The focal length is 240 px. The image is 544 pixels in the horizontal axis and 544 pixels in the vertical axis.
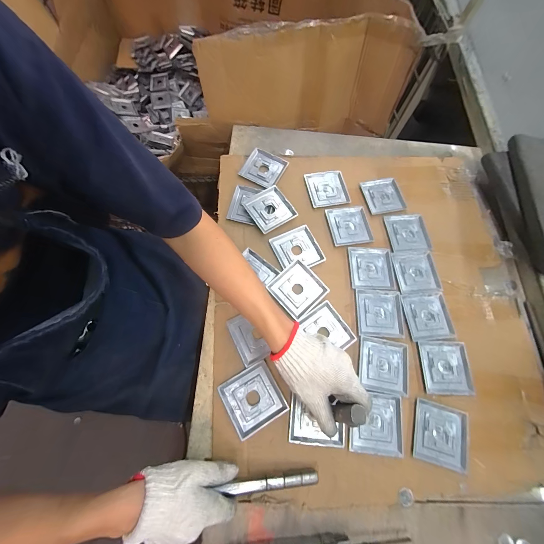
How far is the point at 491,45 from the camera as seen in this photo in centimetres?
118.9

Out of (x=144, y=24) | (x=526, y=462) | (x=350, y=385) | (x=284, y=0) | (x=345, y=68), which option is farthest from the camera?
(x=144, y=24)

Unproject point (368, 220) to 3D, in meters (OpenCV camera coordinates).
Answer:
(0.216, -0.115, 0.549)

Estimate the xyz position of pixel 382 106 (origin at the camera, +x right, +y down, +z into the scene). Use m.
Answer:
(0.317, -0.473, 0.699)

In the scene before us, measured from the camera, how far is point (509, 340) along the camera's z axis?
480 mm

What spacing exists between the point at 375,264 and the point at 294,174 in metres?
0.277

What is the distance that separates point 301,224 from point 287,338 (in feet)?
0.906

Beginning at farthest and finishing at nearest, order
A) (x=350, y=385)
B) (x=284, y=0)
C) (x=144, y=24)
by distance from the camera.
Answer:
(x=144, y=24), (x=284, y=0), (x=350, y=385)

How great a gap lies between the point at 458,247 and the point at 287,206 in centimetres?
38.4

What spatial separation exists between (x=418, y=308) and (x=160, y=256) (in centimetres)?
52.3

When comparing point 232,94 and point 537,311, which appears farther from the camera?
point 232,94

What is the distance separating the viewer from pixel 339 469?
15.44 inches

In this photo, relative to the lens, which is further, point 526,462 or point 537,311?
point 537,311

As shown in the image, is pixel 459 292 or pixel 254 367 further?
pixel 459 292

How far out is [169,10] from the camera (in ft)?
4.344

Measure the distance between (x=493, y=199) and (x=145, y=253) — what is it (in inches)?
30.85

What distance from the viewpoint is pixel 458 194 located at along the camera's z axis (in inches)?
23.20

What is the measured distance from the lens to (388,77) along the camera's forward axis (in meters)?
0.641

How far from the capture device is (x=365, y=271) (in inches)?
19.94

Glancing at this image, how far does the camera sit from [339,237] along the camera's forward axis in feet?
1.738

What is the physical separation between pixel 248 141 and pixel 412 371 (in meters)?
0.627

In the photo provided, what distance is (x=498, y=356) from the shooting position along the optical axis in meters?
0.469

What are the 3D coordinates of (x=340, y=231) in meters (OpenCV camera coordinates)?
(0.150, -0.089, 0.537)
